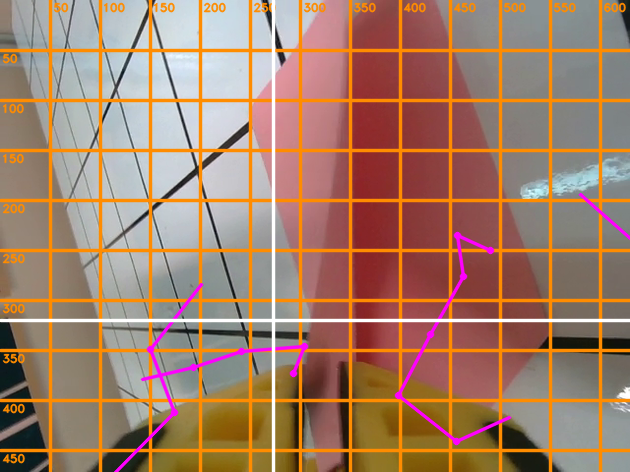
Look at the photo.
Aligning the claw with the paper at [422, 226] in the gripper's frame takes 0.03m to the right and 0.02m up.
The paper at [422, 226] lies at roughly 0.12m from the camera.
